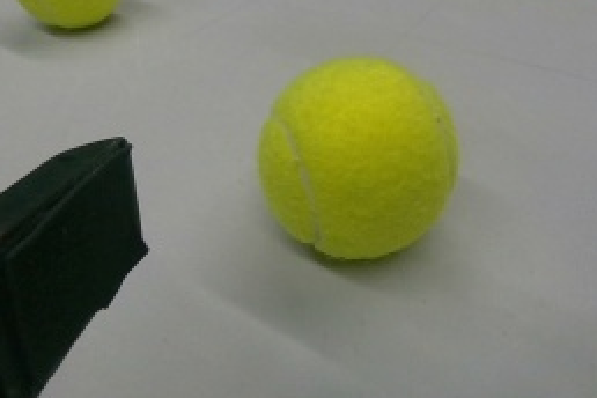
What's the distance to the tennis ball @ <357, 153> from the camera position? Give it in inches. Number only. 5.4
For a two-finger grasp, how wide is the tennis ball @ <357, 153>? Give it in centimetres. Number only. 6.0
